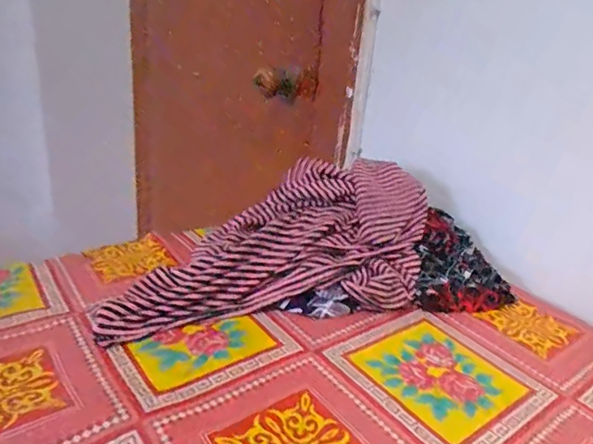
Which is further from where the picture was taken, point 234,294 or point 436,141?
point 436,141

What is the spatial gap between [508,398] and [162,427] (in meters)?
0.270

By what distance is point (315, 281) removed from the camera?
475 mm

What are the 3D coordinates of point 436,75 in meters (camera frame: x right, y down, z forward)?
(0.219, -0.228, 0.740)

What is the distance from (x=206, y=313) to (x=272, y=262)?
0.264 ft

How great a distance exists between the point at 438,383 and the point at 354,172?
263mm

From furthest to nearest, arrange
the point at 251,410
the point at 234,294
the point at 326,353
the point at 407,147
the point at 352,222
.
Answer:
the point at 407,147 > the point at 352,222 > the point at 234,294 > the point at 326,353 > the point at 251,410

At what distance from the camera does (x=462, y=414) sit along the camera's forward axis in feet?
1.205

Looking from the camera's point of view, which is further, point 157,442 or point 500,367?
point 500,367

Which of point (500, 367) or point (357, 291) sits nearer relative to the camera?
point (500, 367)

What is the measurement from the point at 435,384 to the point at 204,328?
8.20 inches

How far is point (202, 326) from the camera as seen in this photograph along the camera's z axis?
445 mm

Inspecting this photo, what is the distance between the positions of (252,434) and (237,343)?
0.336 ft

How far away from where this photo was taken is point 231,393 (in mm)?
372

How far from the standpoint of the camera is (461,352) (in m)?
0.438

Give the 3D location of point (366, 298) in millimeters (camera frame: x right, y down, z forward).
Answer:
(70, 77, 478)

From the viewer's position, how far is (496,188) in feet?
2.658

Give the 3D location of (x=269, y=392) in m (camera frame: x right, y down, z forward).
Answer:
(-0.021, 0.132, 0.376)

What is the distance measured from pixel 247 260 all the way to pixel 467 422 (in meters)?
0.242

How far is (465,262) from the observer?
1.784 feet

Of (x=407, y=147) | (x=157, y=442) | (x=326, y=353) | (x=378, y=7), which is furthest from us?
(x=407, y=147)

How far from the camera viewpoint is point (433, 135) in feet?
2.561

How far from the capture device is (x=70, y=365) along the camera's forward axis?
393mm
